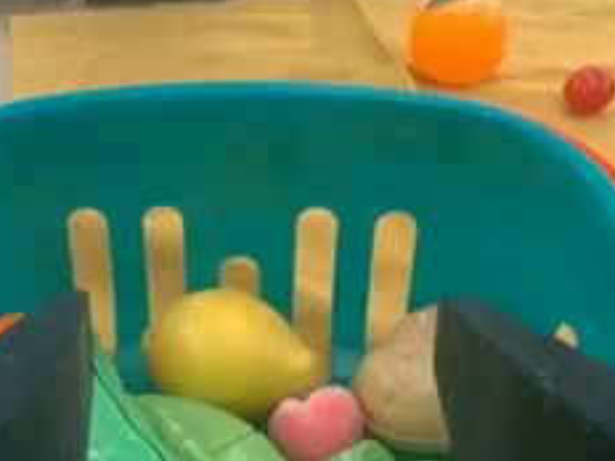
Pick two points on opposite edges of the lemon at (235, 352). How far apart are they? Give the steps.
Real size ≈ 5.6 cm
Edges: (153, 327), (320, 379)
Size in pixels = √((320 − 153)² + (379 − 327)²) = 175 px
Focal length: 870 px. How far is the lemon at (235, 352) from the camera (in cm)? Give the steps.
Distance = focal length × real size / size in pixels = 870 × 5.6 / 175 = 27.8 cm
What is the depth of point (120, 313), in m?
0.309
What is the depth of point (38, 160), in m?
0.282
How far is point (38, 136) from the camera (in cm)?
27.8
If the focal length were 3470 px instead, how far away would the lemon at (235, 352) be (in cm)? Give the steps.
Distance = focal length × real size / size in pixels = 3470 × 5.6 / 175 = 111.0 cm
